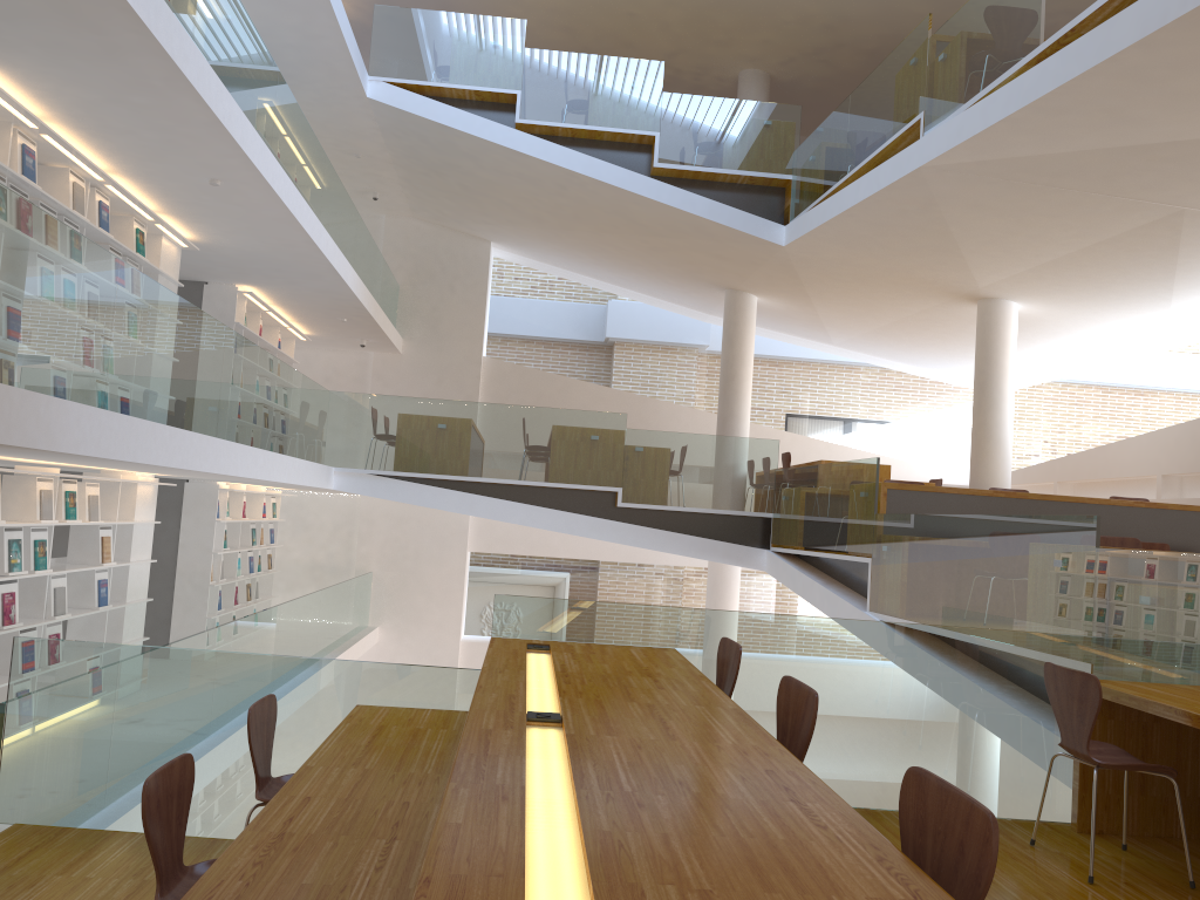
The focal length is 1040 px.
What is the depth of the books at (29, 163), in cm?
631.4
